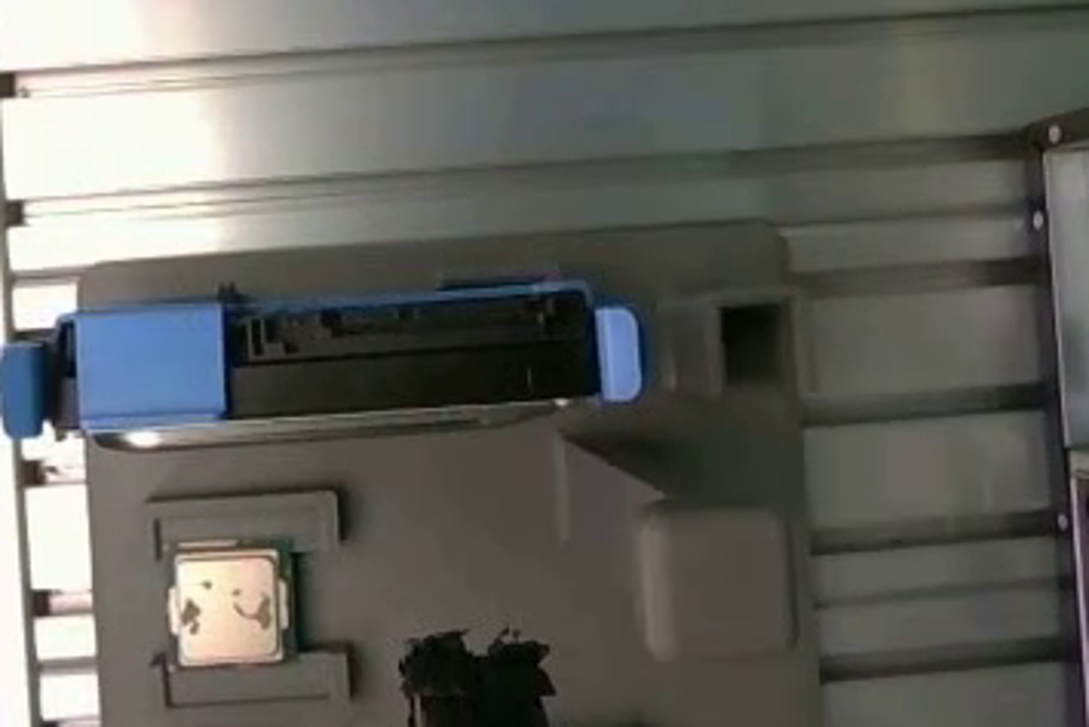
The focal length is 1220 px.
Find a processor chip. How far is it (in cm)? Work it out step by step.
Pixel: (234, 590)
Endpoints: (230, 547), (230, 664)
Span in the image = 664 - 547 = 117 px
True span ≈ 3.4 cm
Depth = focal length × true span / span in the image = 1220 × 3.4 / 117 = 35.5 cm
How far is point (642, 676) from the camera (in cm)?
36.6
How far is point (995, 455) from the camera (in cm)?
37.6
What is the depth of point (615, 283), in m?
0.37
